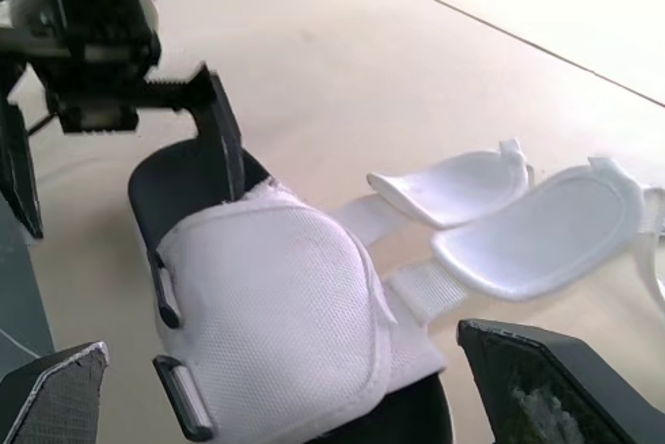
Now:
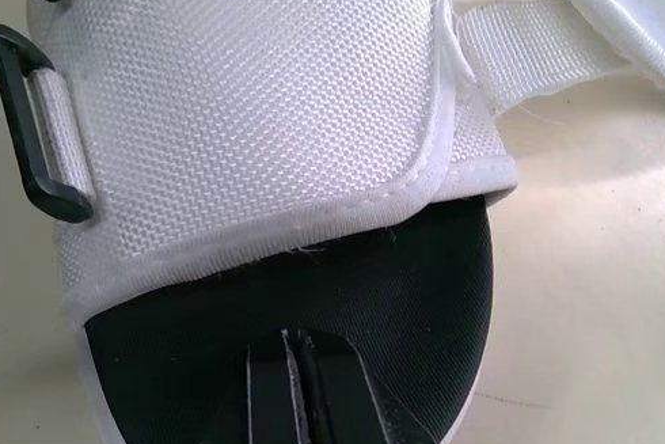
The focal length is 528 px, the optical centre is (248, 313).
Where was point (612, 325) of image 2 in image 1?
hidden
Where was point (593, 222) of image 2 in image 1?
hidden
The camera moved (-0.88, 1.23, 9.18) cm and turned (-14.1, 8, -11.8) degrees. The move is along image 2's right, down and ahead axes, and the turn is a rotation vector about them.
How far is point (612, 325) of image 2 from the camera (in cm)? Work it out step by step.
In image 1: hidden, so can't triangulate
Depth ≈ 12.3 cm
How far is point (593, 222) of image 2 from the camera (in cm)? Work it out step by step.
In image 1: hidden, so can't triangulate
Depth ≈ 13.5 cm
